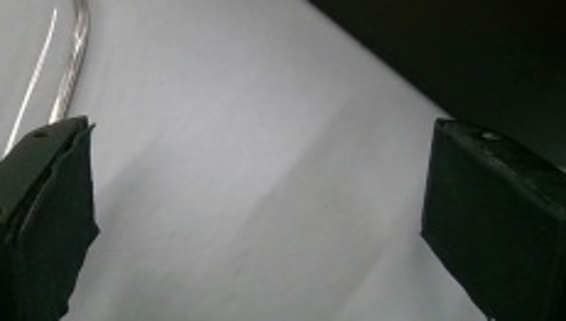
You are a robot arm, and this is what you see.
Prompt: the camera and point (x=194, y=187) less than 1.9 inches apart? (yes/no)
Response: No

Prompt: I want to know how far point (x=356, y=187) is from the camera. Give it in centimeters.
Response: 12.7 centimeters

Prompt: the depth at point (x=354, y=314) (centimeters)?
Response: 11.9 centimeters

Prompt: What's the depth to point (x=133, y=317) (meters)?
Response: 0.111 meters

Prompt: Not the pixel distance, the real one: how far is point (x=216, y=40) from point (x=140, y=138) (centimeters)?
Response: 3.2 centimeters

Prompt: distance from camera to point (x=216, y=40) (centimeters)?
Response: 13.3 centimeters

